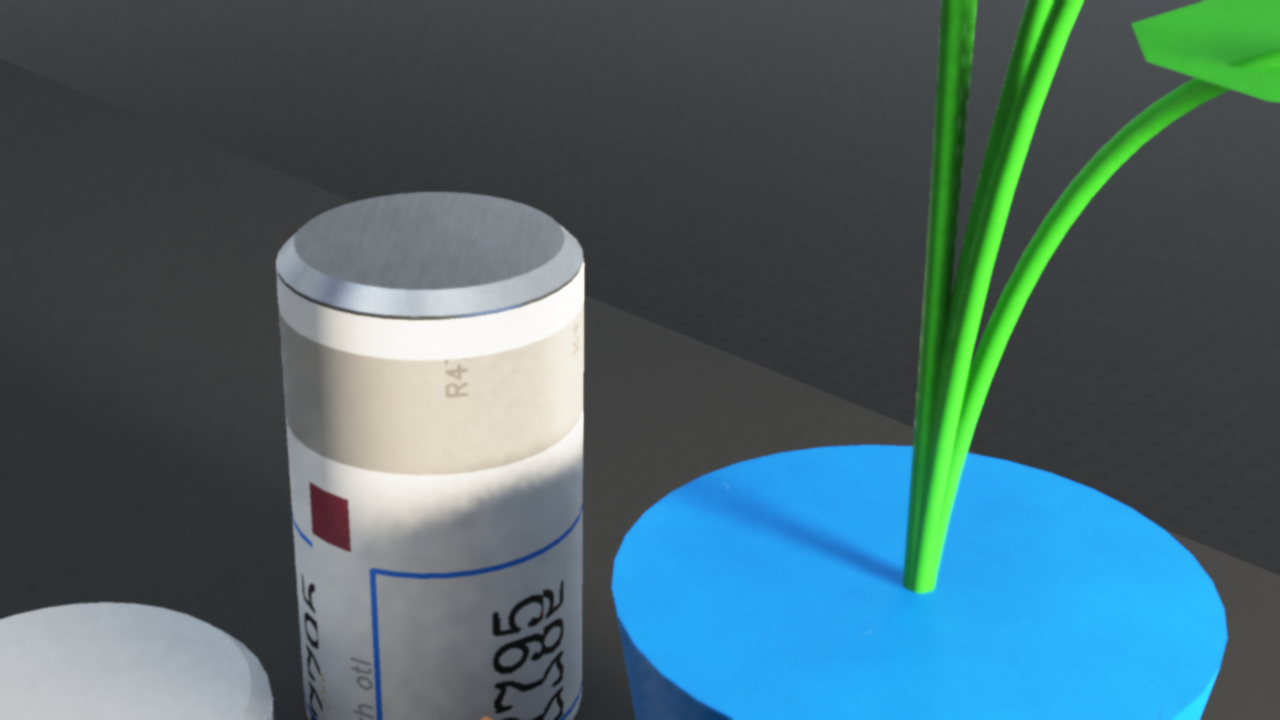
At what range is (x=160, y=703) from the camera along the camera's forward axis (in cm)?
41.1

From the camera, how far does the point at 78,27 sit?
164.54 inches

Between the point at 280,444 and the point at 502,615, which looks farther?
the point at 280,444

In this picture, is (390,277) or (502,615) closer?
(390,277)

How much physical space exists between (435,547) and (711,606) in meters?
0.096

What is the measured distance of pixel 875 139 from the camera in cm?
357.8

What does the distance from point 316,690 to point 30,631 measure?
0.213 ft

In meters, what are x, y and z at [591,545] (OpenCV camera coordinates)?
(-0.014, 0.052, 0.543)

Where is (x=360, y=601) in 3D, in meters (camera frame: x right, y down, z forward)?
(-0.061, 0.052, 0.423)

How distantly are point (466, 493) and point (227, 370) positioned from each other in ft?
0.833

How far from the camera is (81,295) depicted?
697mm

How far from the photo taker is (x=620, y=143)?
353.3 cm

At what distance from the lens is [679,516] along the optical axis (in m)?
0.364

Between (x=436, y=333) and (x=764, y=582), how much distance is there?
9.2cm

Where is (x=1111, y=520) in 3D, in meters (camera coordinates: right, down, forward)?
(0.088, 0.030, 0.365)

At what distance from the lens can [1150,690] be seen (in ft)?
1.032

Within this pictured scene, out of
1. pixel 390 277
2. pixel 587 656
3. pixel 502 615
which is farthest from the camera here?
pixel 587 656

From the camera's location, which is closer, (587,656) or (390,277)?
(390,277)

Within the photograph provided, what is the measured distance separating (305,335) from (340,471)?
0.099 ft

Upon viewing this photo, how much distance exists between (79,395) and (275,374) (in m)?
0.062

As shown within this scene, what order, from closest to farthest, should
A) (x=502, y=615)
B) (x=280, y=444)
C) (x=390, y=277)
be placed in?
1. (x=390, y=277)
2. (x=502, y=615)
3. (x=280, y=444)

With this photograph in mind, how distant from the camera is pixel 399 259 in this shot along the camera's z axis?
0.408 meters

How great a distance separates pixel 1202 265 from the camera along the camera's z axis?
3.040 metres
